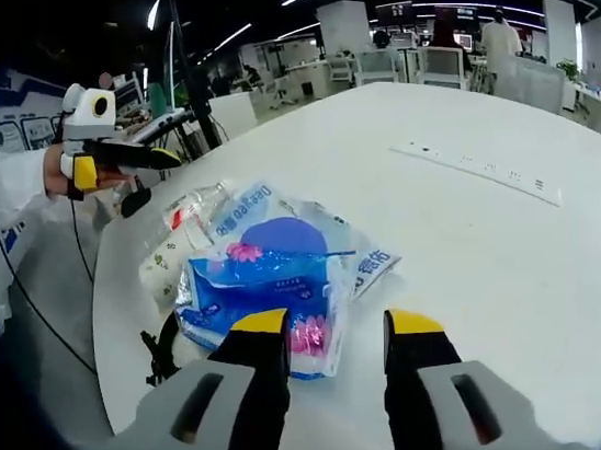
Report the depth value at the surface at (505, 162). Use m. 0.245
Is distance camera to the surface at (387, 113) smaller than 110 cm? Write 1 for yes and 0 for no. 1
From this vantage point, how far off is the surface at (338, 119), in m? 0.528
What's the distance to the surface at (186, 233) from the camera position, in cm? 20.6
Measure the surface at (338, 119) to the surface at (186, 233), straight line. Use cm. 46.6
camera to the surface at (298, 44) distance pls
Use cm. 440.0
